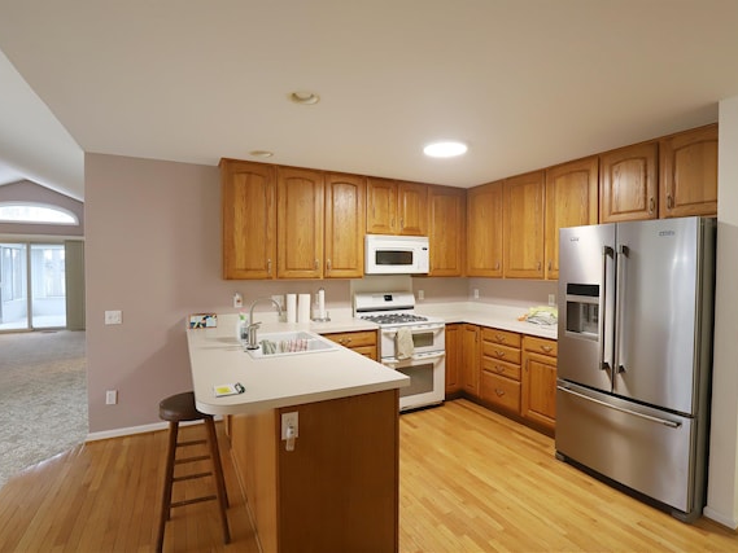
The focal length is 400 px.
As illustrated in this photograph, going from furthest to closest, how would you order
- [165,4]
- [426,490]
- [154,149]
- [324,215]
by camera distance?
[324,215] > [154,149] > [426,490] > [165,4]

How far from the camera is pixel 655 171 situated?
2.72 meters

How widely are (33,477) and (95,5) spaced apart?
303 cm

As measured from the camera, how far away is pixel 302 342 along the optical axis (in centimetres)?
306

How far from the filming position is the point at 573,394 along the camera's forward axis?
9.26 feet

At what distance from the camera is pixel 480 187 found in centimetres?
437

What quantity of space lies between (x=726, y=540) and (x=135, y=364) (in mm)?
4175

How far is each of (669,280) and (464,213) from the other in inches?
98.4

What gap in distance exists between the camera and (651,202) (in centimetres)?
273

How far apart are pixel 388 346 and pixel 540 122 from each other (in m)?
2.24

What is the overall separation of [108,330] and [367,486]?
8.94 ft

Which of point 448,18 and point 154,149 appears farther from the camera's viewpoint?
point 154,149

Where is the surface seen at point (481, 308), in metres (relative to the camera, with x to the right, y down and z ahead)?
(1.36, 0.39, 4.78)

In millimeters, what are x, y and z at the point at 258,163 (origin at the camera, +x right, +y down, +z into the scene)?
(-948, -975, 3502)

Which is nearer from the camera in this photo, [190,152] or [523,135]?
[523,135]

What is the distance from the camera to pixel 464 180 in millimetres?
4170

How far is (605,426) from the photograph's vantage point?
8.53 feet

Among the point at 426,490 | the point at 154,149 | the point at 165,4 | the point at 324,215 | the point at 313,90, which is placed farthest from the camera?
the point at 324,215

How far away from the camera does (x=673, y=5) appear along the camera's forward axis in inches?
53.7

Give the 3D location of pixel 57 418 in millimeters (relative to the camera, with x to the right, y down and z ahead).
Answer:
(-2953, 1356, 3920)

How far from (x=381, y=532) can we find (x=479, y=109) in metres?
2.27

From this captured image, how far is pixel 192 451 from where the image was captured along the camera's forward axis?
3183 millimetres

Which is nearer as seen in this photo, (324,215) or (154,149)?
(154,149)
